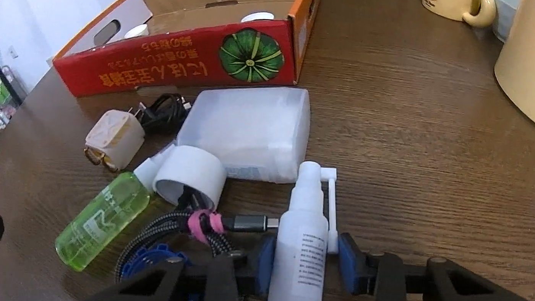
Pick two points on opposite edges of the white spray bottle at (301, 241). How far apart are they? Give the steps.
Actual span ≈ 2.5 cm
Edges: (276, 238), (327, 244)
Apparent span = √((327 − 276)² + (244 − 238)²) = 51 px
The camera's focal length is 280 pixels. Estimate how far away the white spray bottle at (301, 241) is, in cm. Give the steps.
Depth = focal length × actual span ÷ apparent span = 280 × 2.5 ÷ 51 = 13.7 cm
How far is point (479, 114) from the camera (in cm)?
23.1
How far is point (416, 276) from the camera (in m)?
0.086
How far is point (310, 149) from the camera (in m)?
0.214
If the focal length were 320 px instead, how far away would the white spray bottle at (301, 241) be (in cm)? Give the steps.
Depth = focal length × actual span ÷ apparent span = 320 × 2.5 ÷ 51 = 15.7 cm
